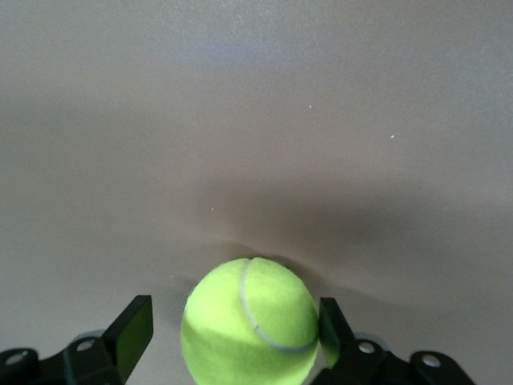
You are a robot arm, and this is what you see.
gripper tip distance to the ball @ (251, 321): 40 millimetres
